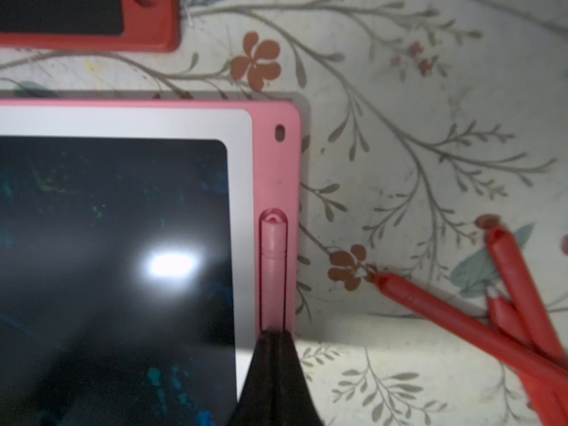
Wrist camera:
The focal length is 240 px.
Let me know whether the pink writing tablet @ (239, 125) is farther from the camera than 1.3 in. yep
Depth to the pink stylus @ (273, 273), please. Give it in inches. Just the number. 3.5
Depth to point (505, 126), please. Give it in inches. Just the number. 3.1
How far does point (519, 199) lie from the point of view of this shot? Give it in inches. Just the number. 3.3
